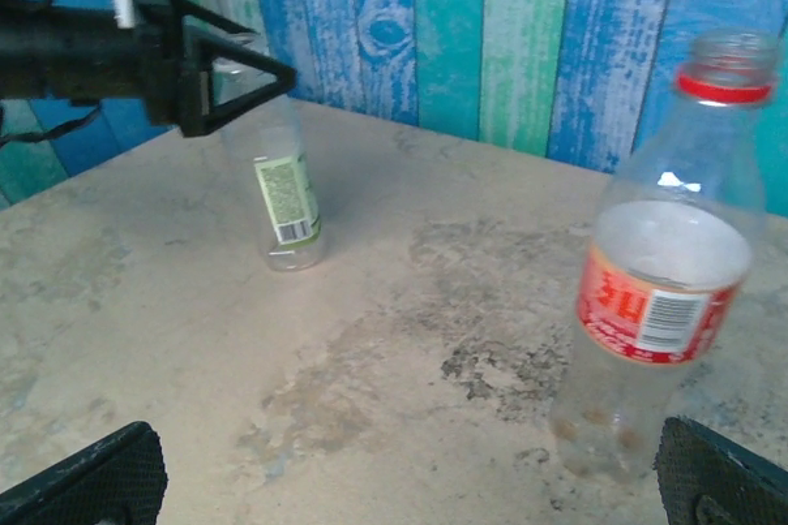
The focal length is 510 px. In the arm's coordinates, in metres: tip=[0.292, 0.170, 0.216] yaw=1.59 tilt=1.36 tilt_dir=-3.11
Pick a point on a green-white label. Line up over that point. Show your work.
Green-white label: pixel (285, 179)
Going straight down, the gripper lands: below the image
Error right in the image ≈ -0.111 m
Error up in the image ≈ 0.315 m
Image right, in the arm's axes = (cos(yaw), sin(yaw)) = (cos(1.59), sin(1.59)) = (-0.019, 1.000)
Image up, in the arm's axes = (-sin(yaw), cos(yaw)) = (-1.000, -0.019)
Move = error right × image right + error up × image up = -0.111 × (-0.019, 1.000) + 0.315 × (-1.000, -0.019) = (-0.313, -0.117) m
New position = tip + move = (0.292, 0.170) + (-0.313, -0.117) = (-0.021, 0.053) m
Length of the move = √((-0.313)² + (-0.117)²) = 0.334 m
Lined up to begin with (within 0.02 m)? 0.334 ≥ 0.02, so no
